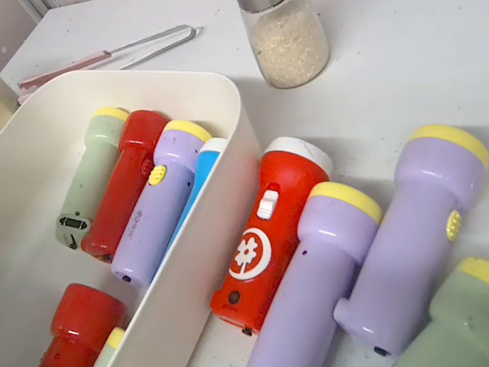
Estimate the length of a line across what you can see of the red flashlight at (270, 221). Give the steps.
Physical span ~ 11.6 cm
Edge pixels: (225, 320), (307, 142)
Apparent span = sqrt((307 - 225)**2 + (320 - 142)**2) = 196 px
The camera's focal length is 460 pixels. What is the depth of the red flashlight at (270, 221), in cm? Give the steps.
Distance from the camera = focal length * physical span / apparent span = 460 * 11.6 / 196 = 27.2 cm
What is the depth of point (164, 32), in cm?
52.4
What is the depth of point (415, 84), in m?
0.346
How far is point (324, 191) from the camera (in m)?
0.272
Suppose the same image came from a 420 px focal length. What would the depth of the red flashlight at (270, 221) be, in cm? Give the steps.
Distance from the camera = focal length * physical span / apparent span = 420 * 11.6 / 196 = 24.9 cm
